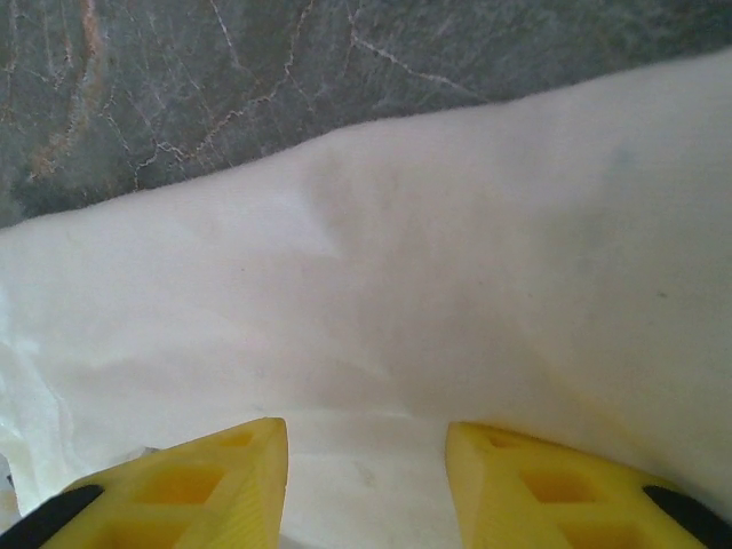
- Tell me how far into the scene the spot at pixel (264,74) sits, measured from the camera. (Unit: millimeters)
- 87 millimeters
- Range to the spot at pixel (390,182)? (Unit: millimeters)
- 80 millimeters
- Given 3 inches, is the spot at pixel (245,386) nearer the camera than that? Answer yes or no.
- no
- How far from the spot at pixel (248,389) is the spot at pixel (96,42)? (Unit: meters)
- 0.103 meters
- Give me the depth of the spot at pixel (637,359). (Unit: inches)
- 2.6 inches
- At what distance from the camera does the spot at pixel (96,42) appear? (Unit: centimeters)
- 11.7 centimeters
